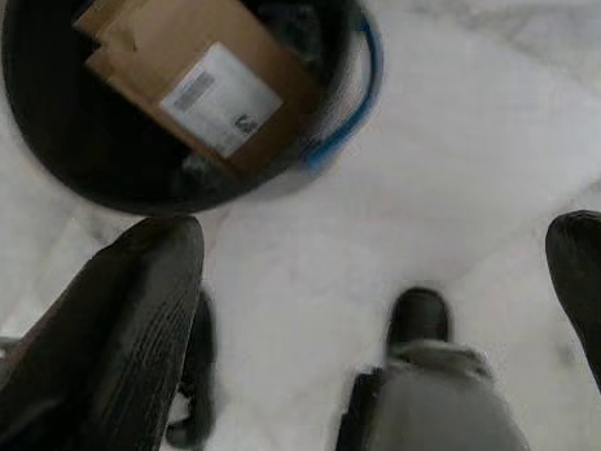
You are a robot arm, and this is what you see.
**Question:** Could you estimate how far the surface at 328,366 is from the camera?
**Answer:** roughly 63.4 cm

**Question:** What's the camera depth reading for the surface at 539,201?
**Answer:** roughly 58.8 cm

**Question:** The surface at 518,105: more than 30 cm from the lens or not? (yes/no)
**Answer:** yes

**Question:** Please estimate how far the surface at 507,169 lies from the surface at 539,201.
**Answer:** roughly 5.0 cm

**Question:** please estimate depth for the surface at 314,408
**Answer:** roughly 63.7 cm

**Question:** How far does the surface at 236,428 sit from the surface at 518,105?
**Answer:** roughly 51.0 cm

